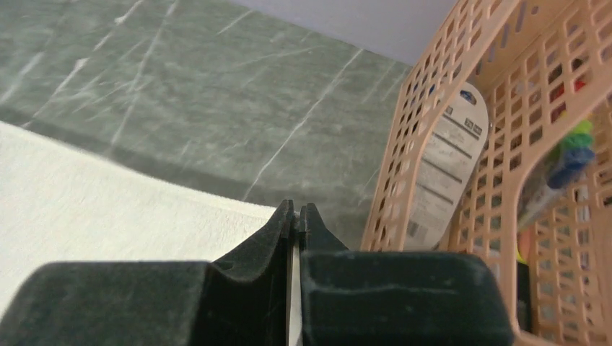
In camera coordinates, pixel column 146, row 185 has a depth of 255mm.
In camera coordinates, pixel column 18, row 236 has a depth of 215mm.
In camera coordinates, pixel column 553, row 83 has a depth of 238mm.
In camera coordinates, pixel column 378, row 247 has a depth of 245mm.
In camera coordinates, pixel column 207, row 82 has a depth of 337mm.
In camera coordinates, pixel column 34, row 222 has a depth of 220mm.
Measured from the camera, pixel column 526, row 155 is 238mm away.
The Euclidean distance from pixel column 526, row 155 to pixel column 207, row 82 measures 306mm.
